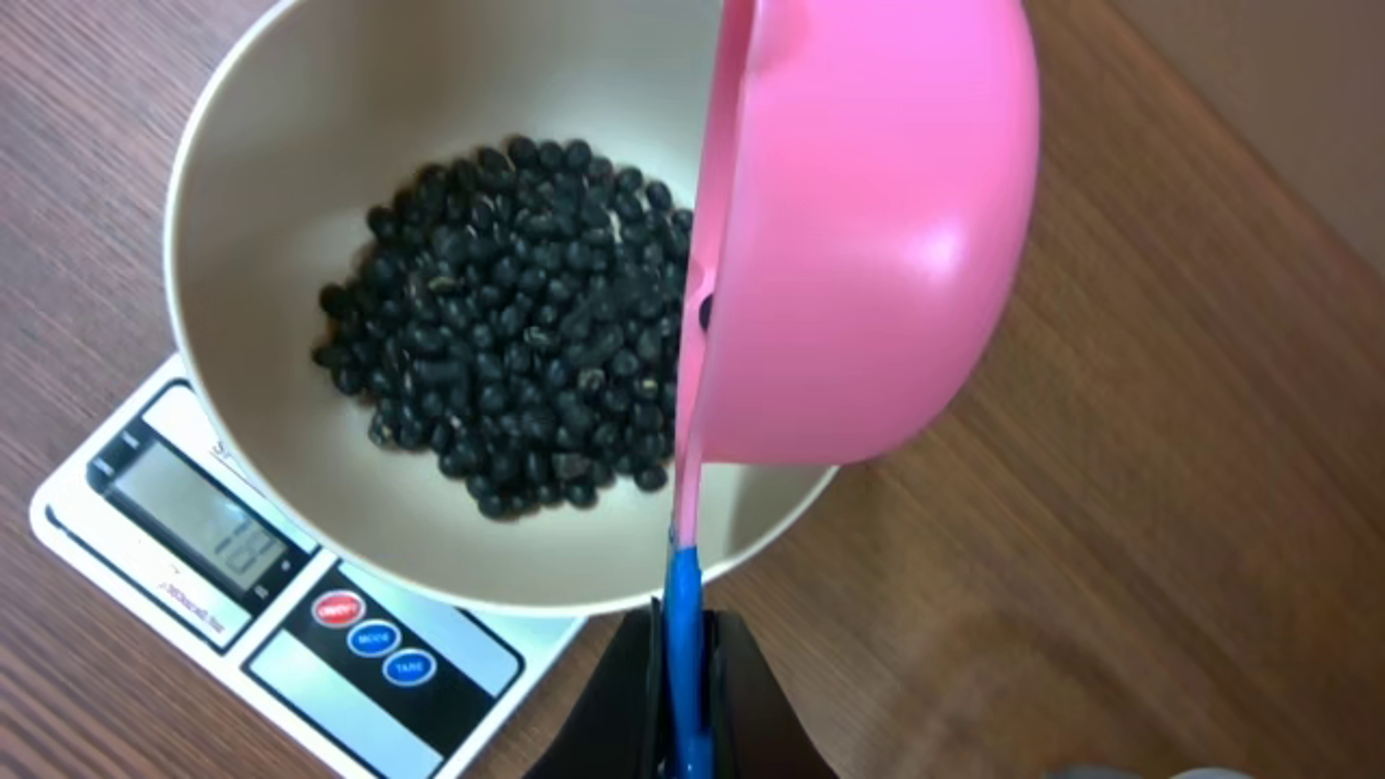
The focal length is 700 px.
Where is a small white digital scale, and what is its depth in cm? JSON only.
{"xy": [386, 674], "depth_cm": 21.8}
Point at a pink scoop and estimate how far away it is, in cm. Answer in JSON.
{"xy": [873, 152], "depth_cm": 8.2}
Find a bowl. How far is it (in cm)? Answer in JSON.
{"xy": [362, 87], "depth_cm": 18.7}
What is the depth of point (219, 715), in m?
0.223
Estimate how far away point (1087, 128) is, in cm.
34.3
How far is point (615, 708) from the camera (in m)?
0.066
